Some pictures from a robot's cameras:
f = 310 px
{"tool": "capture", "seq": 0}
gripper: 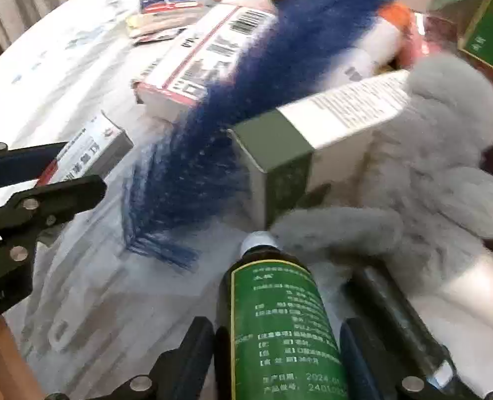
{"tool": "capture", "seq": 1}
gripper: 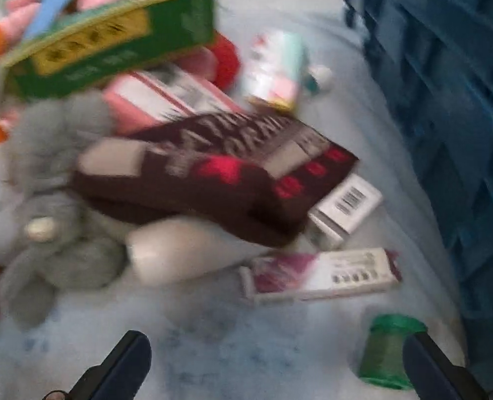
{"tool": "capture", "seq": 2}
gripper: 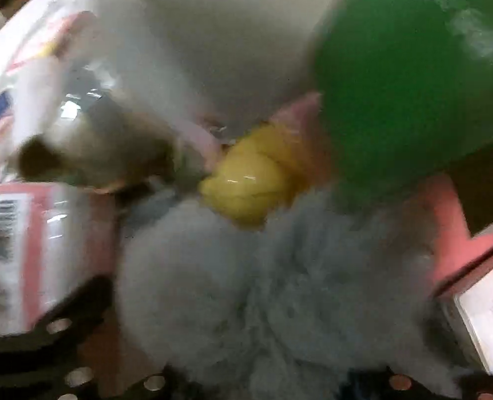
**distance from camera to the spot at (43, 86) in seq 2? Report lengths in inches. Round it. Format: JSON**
{"answer_in": 7}

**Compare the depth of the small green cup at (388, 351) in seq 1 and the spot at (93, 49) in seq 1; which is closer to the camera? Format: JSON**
{"answer": "small green cup at (388, 351) in seq 1"}

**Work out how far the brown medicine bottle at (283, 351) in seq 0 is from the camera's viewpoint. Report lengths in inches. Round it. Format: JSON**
{"answer_in": 3}

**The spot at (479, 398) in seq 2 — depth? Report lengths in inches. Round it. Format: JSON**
{"answer_in": 2}

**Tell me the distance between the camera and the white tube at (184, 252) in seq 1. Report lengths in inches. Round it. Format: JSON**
{"answer_in": 7}

